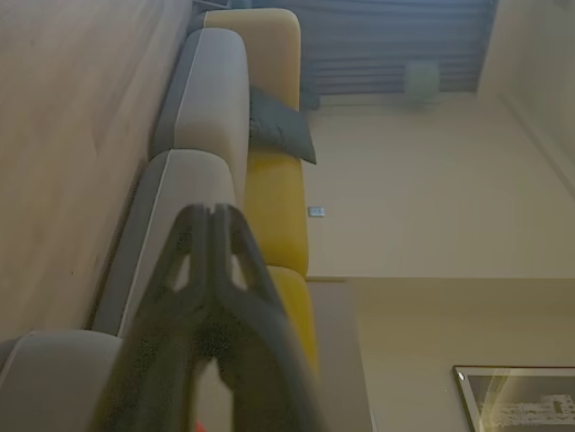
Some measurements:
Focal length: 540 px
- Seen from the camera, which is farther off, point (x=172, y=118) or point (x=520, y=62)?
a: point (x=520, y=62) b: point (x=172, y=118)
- a
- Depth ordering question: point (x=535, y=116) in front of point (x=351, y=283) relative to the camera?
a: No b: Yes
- a
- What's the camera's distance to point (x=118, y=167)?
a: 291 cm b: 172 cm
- b
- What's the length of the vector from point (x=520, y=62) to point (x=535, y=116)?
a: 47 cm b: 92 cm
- a
